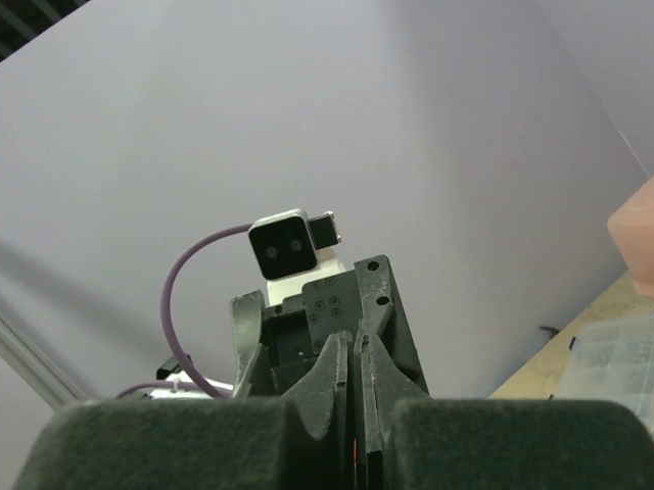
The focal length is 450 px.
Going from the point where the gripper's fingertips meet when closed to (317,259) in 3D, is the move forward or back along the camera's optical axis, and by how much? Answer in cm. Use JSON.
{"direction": "forward", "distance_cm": 17.1}

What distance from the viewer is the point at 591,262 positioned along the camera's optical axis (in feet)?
2.639

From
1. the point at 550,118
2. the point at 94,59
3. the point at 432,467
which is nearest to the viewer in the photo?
the point at 432,467

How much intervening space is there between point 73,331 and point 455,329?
2.101 ft

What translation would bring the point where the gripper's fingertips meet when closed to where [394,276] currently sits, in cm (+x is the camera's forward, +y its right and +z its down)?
(62.7, 11.0, 2.7)

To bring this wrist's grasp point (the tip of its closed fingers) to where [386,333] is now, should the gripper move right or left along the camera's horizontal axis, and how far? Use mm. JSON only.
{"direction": "right", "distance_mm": 23}

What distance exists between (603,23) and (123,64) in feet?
2.542

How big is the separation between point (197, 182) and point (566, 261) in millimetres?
676

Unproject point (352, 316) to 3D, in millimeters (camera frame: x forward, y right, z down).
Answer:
(276, 16, 45)

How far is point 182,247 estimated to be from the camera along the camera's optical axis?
0.742 m

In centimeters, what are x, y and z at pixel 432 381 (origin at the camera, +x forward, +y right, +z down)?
(79.0, 19.3, 24.8)

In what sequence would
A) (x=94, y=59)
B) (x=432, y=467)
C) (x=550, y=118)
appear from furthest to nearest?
(x=550, y=118) > (x=94, y=59) > (x=432, y=467)

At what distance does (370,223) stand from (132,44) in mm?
471

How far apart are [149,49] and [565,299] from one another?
84.2 cm

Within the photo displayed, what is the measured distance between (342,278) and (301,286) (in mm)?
33

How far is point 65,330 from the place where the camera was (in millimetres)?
736

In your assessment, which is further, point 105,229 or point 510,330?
point 510,330

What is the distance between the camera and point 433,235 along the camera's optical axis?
0.776m

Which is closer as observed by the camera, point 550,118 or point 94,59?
point 94,59

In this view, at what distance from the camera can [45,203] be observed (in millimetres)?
722

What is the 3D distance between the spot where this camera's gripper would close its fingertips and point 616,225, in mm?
494

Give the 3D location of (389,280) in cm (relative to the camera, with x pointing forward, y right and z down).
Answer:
(26.7, 3.9, 2.1)

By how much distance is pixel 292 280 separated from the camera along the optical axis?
0.316 m

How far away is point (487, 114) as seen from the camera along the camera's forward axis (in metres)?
0.775

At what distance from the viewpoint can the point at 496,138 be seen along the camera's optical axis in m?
0.778

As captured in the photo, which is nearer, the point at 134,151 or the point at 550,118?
the point at 134,151

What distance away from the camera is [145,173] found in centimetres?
73.1
